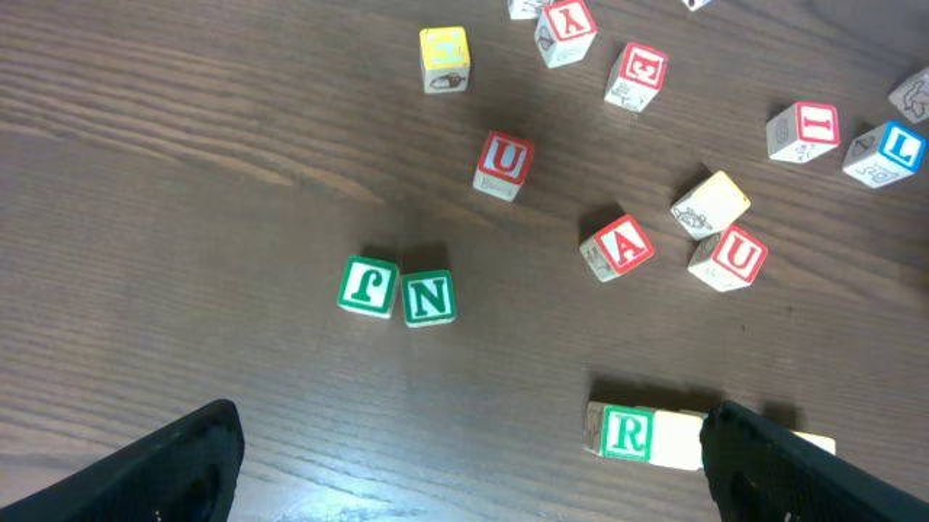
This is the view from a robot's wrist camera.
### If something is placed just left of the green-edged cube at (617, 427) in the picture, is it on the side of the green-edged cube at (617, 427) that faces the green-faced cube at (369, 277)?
Yes.

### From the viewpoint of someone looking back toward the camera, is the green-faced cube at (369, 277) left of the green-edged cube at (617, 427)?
No.

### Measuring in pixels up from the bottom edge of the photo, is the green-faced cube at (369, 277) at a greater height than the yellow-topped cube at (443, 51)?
No.

